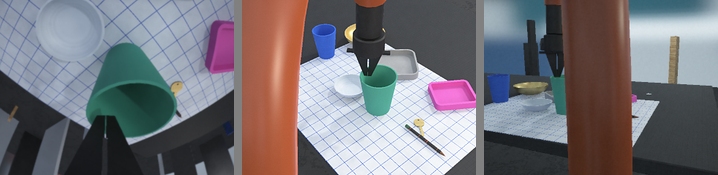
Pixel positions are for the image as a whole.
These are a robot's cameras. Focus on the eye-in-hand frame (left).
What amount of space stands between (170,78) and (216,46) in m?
0.10

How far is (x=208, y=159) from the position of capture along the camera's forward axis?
1830 millimetres

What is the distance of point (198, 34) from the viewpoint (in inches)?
7.01

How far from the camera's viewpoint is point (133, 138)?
0.38m

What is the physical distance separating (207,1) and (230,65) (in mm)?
138

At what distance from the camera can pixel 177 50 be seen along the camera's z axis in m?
0.20

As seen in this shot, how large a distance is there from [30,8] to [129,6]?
0.471ft

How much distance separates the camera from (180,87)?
0.24 meters

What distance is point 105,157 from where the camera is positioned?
2246mm

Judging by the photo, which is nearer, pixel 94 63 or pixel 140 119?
pixel 140 119

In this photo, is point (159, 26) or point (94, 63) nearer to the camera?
point (159, 26)

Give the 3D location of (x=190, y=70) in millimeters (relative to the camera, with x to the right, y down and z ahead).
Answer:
(136, -29, 224)

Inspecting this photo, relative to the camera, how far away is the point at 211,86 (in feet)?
0.82

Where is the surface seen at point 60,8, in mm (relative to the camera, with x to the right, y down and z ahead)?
(-73, -104, 146)

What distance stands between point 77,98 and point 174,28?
0.22 m

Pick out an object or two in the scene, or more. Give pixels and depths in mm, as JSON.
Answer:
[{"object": "tray", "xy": [229, 46], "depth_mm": 184}, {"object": "cup", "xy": [132, 99], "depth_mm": 196}, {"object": "key", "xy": [176, 87], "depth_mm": 245}, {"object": "bowl", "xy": [70, 27], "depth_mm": 168}]

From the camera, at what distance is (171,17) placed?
0.16m
